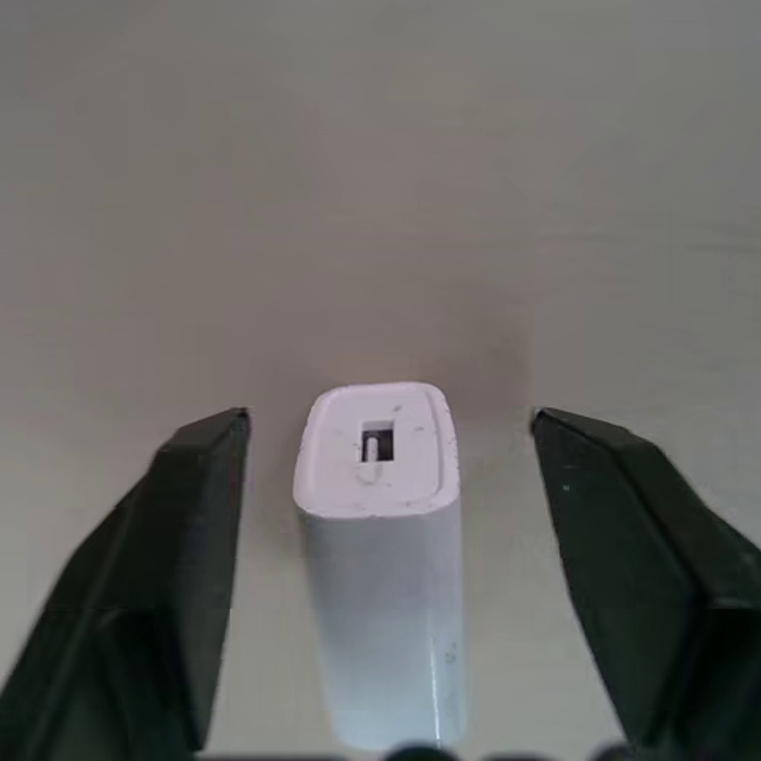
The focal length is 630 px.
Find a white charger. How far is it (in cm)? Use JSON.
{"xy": [381, 539], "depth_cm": 8.7}
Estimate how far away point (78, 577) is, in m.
0.07
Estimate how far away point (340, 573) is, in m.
0.09
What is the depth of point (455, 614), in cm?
9.5
